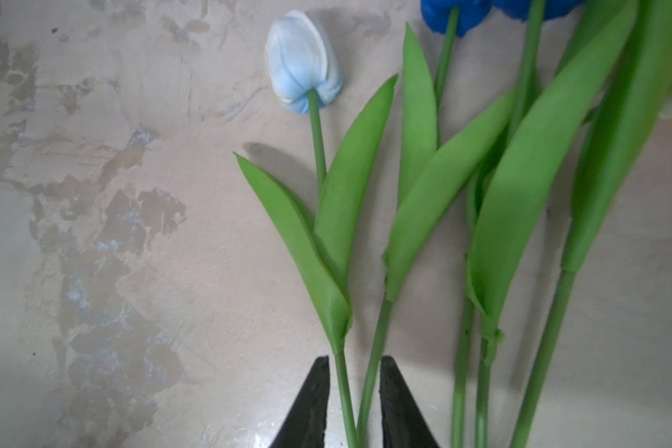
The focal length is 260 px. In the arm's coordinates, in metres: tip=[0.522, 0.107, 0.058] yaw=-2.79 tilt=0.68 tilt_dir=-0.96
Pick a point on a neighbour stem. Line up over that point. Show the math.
Neighbour stem: at (379, 338)
Spot straight below the gripper: (365, 351)
Offset right in the picture ≈ 0.007 m
Offset up in the picture ≈ 0.006 m
Picture right, in the arm's axes = (cos(yaw), sin(yaw)) = (cos(-2.79), sin(-2.79)) = (-0.939, -0.344)
Picture up, in the arm's axes = (-sin(yaw), cos(yaw)) = (0.344, -0.939)
Move = offset right × picture right + offset up × picture up = 0.007 × (-0.939, -0.344) + 0.006 × (0.344, -0.939) = (-0.005, -0.008) m
New position = tip + move = (0.522, 0.107) + (-0.005, -0.008) = (0.517, 0.099) m
Length of the move = √((-0.005)² + (-0.008)²) = 0.009 m
Lined up to begin with (within 0.02 m)? 0.009 < 0.02, so yes
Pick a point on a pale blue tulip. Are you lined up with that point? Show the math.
Pale blue tulip: at (303, 59)
Spot straight below the gripper: (365, 351)
Offset right in the picture ≈ -0.025 m
Offset up in the picture ≈ 0.134 m
Picture right, in the arm's axes = (cos(yaw), sin(yaw)) = (cos(-2.79), sin(-2.79)) = (-0.939, -0.344)
Picture up, in the arm's axes = (-sin(yaw), cos(yaw)) = (0.344, -0.939)
Move = offset right × picture right + offset up × picture up = -0.025 × (-0.939, -0.344) + 0.134 × (0.344, -0.939) = (0.070, -0.117) m
New position = tip + move = (0.522, 0.107) + (0.070, -0.117) = (0.592, -0.010) m
Length of the move = √(0.070² + (-0.117)²) = 0.136 m
Lined up (within 0.02 m)? 0.136 ≥ 0.02, so no
